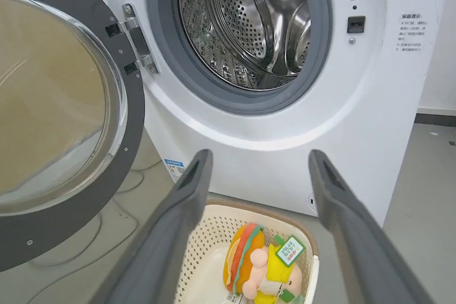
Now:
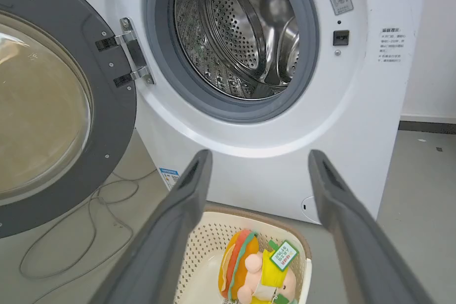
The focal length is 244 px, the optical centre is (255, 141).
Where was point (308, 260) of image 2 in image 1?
[315, 257]
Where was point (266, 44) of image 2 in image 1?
[273, 32]
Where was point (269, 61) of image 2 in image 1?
[276, 50]
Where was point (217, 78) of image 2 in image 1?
[223, 67]
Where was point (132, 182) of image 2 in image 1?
[138, 172]
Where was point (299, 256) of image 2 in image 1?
[306, 252]
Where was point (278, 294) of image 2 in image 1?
[284, 290]
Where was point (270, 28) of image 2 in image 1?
[279, 15]
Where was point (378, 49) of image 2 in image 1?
[397, 37]
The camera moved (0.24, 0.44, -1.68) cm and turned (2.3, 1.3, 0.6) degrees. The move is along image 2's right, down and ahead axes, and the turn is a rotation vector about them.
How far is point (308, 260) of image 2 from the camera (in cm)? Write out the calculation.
In image 1: (315, 257)
Lens distortion: small
Without the rotation = (315, 257) rotated by (-2.3, -1.3, -0.6) degrees = (312, 268)
Parallax in y = 268 - 260 = 8 px, too small to triangulate
Depth by eye: about 42.7 cm
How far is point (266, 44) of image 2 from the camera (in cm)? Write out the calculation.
In image 1: (273, 32)
Lens distortion: small
Without the rotation = (273, 32) rotated by (-2.3, -1.3, -0.6) degrees = (266, 44)
Parallax in x = 266 - 266 = 0 px, too small to triangulate
Depth by eye: about 78.8 cm
